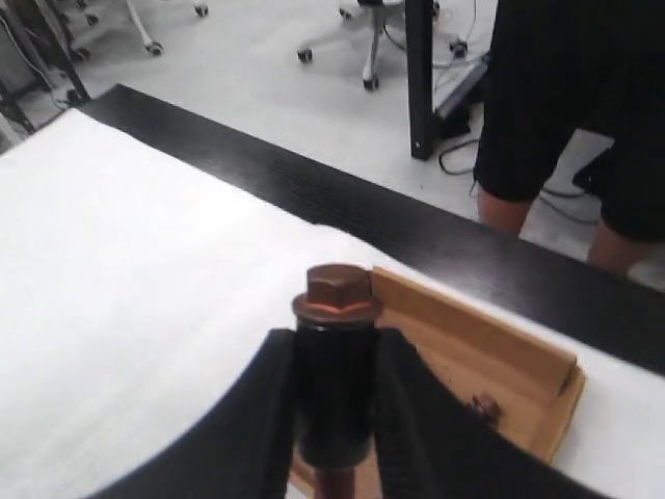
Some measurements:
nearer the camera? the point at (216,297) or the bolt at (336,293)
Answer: bolt at (336,293)
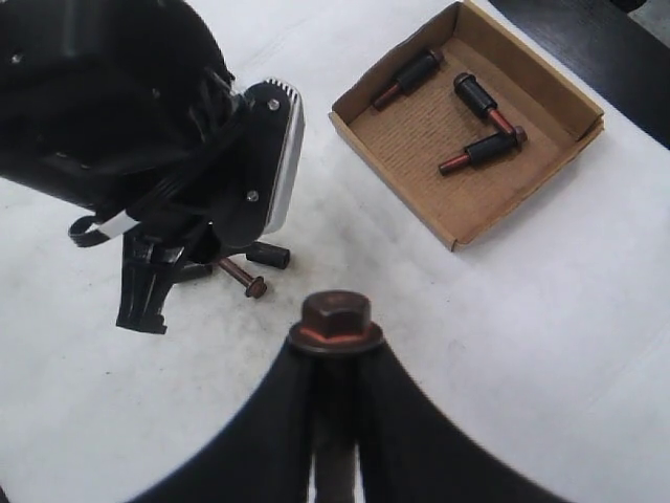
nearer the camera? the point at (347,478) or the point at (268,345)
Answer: point at (347,478)
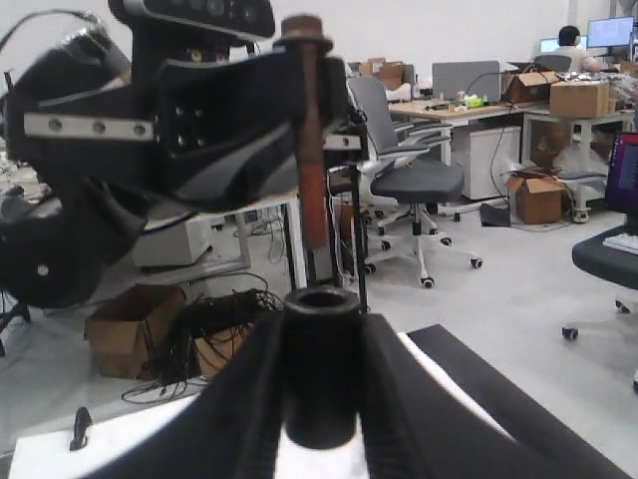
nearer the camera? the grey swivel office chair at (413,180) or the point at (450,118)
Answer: grey swivel office chair at (413,180)
